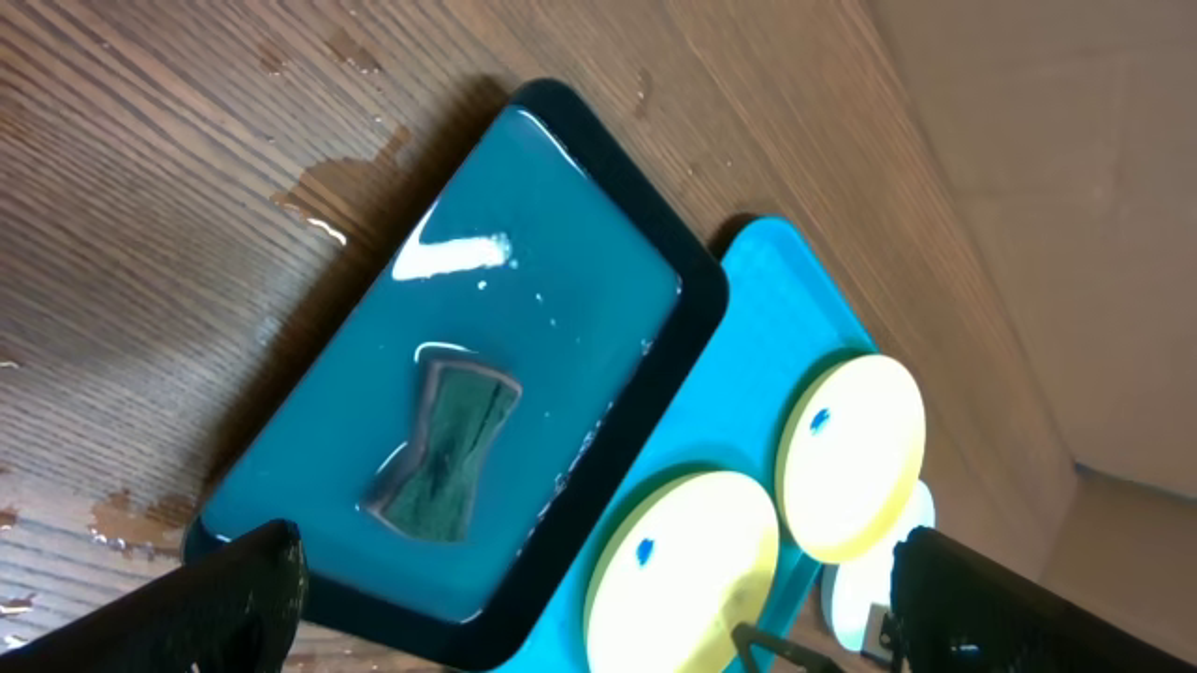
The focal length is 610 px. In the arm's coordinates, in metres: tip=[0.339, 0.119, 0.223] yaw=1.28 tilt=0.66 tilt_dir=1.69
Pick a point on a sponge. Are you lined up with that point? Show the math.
Sponge: at (444, 449)
Where the gripper would land if it went straight down: (306, 321)
Gap right in the picture ≈ 0.053 m
Gap up in the picture ≈ -0.067 m
Picture right, in the arm's axes = (cos(yaw), sin(yaw)) = (cos(1.28), sin(1.28)) = (0.287, 0.958)
Picture up, in the arm's axes = (-sin(yaw), cos(yaw)) = (-0.958, 0.287)
Move = gap right × picture right + gap up × picture up = 0.053 × (0.287, 0.958) + (-0.067) × (-0.958, 0.287) = (0.079, 0.032) m
New position = tip + move = (0.339, 0.119) + (0.079, 0.032) = (0.418, 0.151) m
Length of the move = √(0.079² + 0.032²) = 0.085 m
Lined up (within 0.02 m)? 0.085 ≥ 0.02, so no
